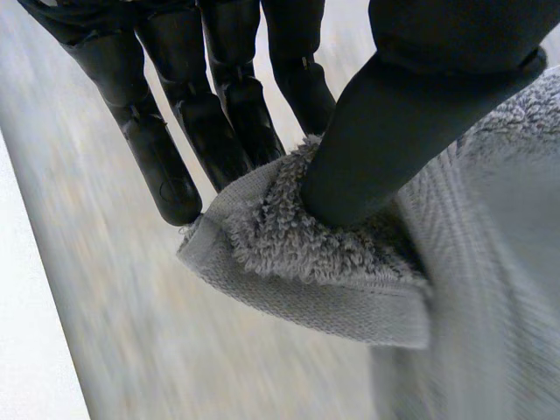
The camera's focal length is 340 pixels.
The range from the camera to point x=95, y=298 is 53.3 cm.
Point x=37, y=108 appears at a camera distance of 59.7 cm.
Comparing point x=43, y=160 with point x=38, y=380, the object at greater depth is point x=43, y=160.
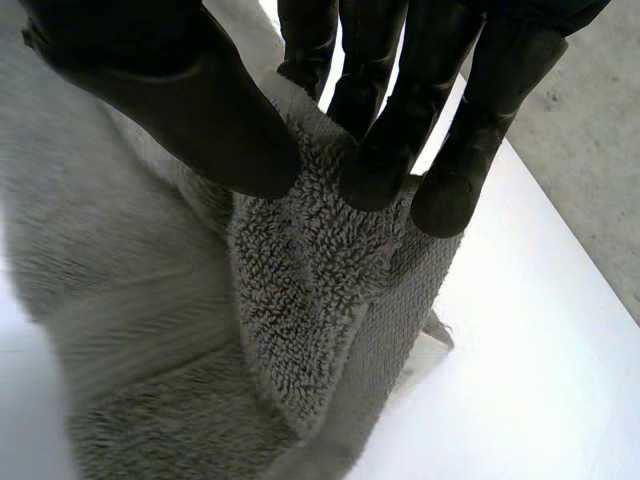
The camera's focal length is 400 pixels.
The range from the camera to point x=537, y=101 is 54.5 cm.
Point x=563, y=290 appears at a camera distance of 42.6 cm.
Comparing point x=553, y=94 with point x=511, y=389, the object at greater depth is point x=553, y=94.
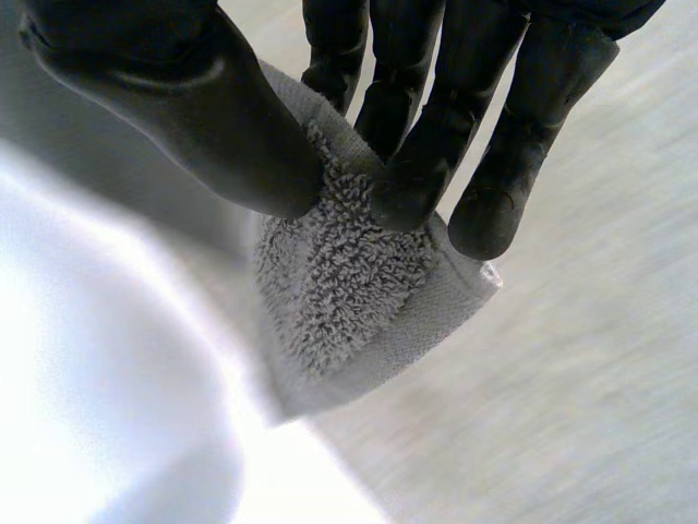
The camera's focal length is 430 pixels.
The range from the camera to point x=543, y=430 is 52.4 cm.
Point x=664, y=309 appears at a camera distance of 48.5 cm.
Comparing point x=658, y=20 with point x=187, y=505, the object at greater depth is point x=658, y=20.
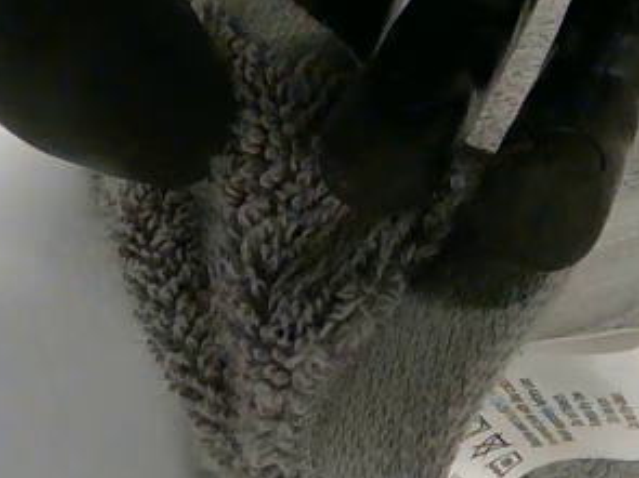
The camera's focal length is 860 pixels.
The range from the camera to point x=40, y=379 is 15.3 cm.
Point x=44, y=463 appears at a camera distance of 14.8 cm.
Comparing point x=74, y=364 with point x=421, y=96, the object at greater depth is point x=74, y=364.
